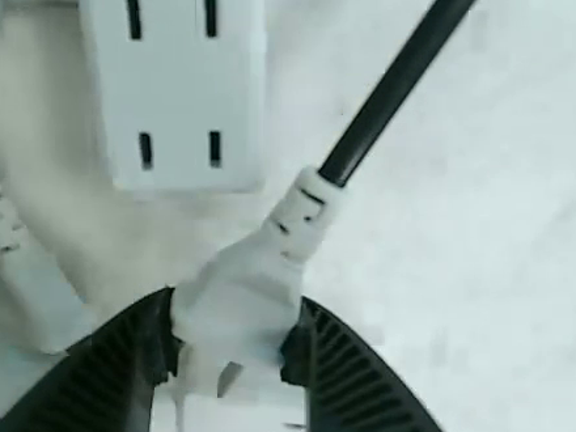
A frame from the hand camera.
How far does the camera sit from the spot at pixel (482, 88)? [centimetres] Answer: 12.1 centimetres.
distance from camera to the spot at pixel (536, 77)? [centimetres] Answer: 12.1 centimetres.
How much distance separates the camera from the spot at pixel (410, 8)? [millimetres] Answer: 113 millimetres.
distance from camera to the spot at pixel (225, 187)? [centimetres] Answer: 10.1 centimetres.
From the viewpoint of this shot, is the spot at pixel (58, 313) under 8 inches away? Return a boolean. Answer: True
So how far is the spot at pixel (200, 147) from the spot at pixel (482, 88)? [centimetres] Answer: 5.9 centimetres.
